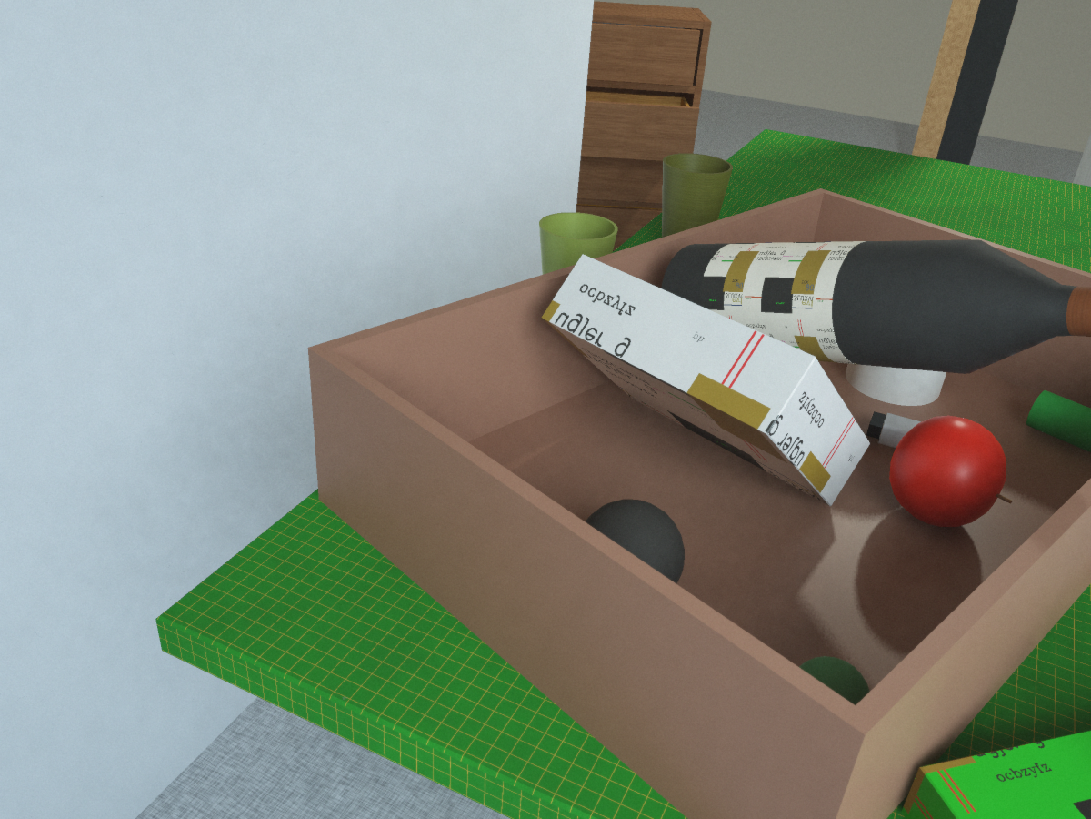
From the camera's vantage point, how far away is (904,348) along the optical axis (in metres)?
0.625

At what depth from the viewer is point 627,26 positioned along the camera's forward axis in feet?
7.076

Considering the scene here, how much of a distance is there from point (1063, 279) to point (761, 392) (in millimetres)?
411

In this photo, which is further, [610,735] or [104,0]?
[104,0]

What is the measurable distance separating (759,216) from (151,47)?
58.5 centimetres

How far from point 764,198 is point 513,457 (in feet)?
2.496

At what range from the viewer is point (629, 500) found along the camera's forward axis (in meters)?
0.573

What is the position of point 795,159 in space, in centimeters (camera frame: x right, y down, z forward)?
(39.9, -39.8, 150.5)

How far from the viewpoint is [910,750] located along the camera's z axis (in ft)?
1.441

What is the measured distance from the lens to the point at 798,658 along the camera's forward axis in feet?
1.828

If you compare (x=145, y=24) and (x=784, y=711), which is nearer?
(x=784, y=711)

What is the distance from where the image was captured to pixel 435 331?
2.166 ft

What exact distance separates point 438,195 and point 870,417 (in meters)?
0.809

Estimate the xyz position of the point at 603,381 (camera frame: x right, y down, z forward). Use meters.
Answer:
(0.051, -0.024, 0.827)

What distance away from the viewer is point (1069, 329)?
1.873ft

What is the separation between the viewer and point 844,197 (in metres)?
0.948

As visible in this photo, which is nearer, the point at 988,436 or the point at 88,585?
the point at 988,436

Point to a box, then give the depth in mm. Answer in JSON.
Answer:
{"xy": [712, 377], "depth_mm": 597}
